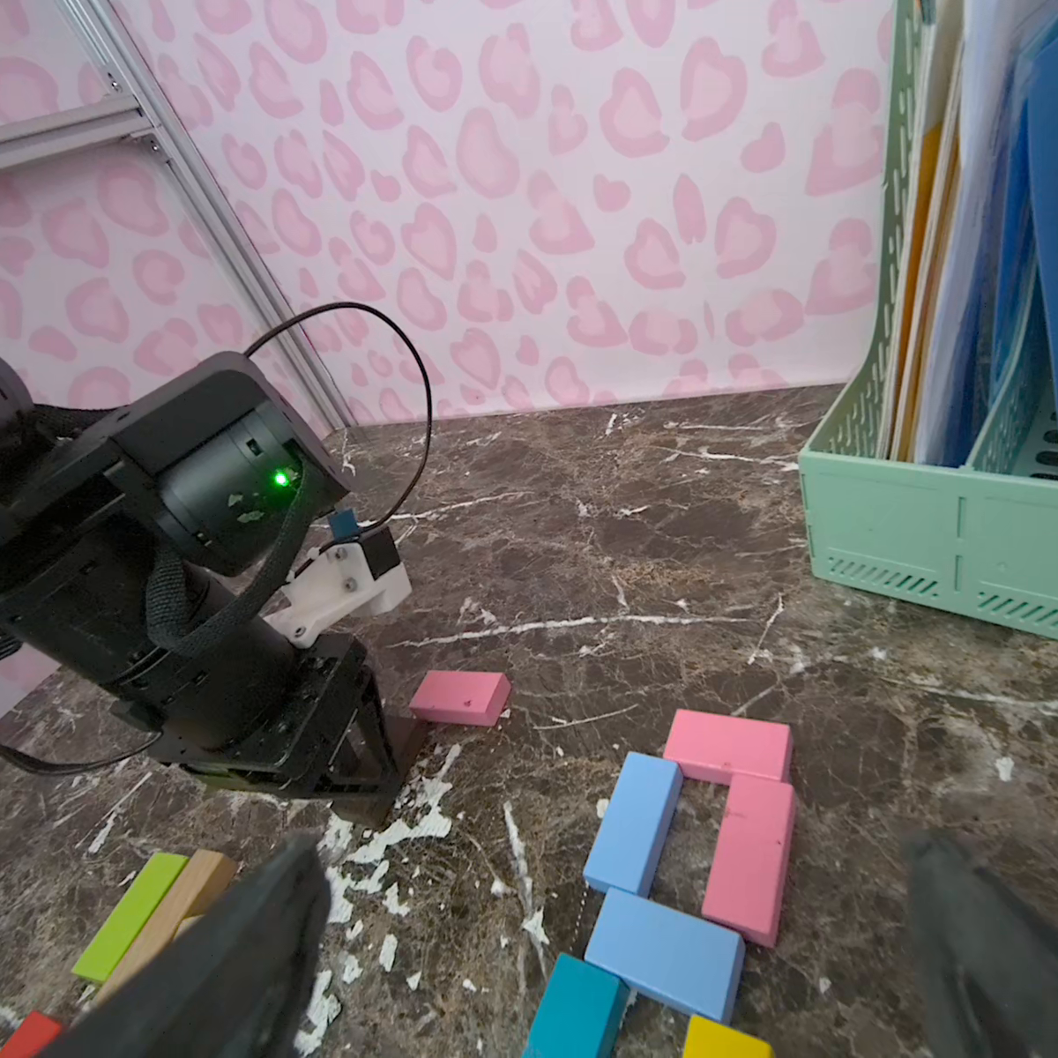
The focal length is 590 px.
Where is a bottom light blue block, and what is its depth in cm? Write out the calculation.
Pixel: (674, 957)
Endpoints: (594, 929), (737, 982)
Span in the image = √((737 − 594)² + (982 − 929)²) = 153 px
True span ≈ 6.1 cm
Distance from the camera = focal length × true span ÷ span in the image = 590 × 6.1 ÷ 153 = 23.5 cm
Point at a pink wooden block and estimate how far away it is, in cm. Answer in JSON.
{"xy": [457, 696], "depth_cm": 38.2}
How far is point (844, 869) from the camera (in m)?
0.257
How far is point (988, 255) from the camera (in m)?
0.256
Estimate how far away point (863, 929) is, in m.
0.239
